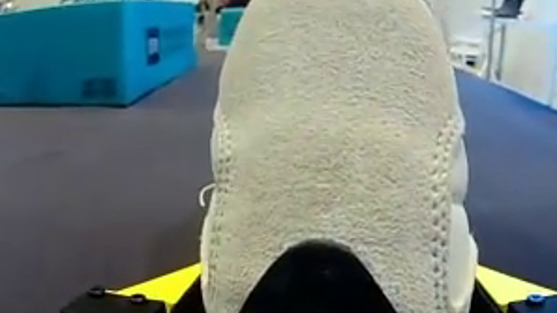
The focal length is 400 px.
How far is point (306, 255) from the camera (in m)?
0.07
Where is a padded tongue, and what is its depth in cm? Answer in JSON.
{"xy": [336, 147], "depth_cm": 8.0}
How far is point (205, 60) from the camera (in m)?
0.88
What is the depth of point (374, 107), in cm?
8.2
